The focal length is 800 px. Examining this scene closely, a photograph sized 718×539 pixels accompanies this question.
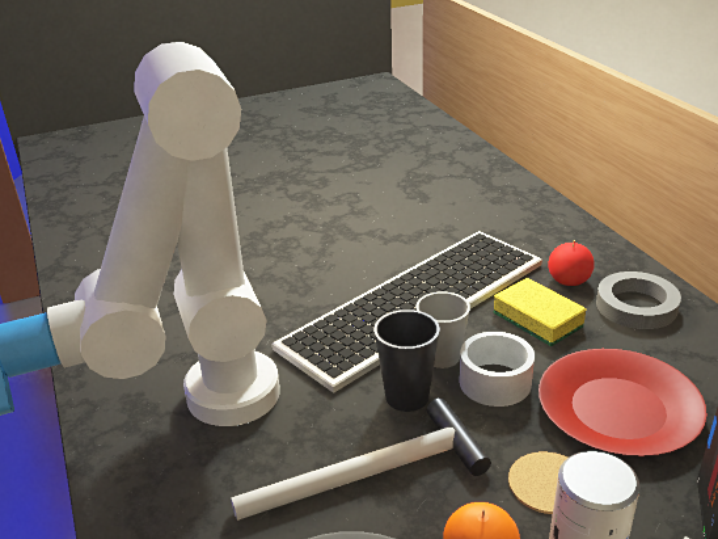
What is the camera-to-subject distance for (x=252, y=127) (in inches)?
71.08

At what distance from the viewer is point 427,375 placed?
96.9 cm

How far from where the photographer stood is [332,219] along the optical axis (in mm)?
1427

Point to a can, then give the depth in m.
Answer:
[592,516], 0.723 m

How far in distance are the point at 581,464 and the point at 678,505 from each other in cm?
17.2

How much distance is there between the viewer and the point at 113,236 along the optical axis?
2.815 feet

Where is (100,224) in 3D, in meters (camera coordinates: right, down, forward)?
(-0.465, -0.080, 1.445)

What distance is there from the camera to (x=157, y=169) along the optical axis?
2.673ft

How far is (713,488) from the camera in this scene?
79.8cm

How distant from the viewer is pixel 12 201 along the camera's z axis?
243.8cm

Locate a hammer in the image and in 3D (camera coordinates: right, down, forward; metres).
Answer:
(372, 464), at (0.015, 0.219, 0.890)

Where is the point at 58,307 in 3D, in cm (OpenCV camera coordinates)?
(-33.4, 4.2, 88.9)

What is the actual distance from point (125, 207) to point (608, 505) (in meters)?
0.56

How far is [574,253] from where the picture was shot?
1184mm

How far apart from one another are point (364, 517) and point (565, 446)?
0.26 metres
